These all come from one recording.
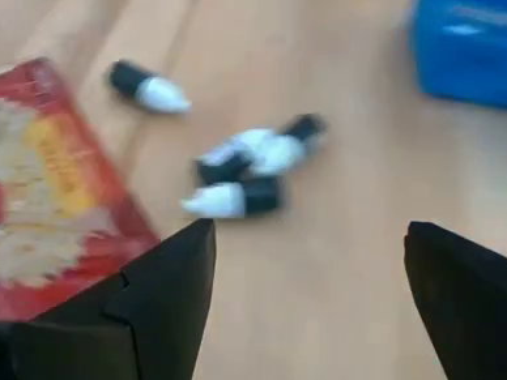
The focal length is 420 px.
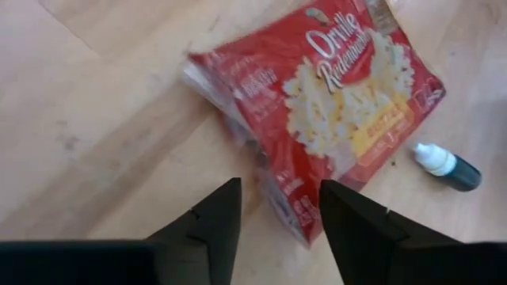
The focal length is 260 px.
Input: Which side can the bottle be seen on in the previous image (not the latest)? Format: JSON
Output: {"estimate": "left"}
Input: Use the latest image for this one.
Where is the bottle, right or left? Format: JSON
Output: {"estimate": "right"}
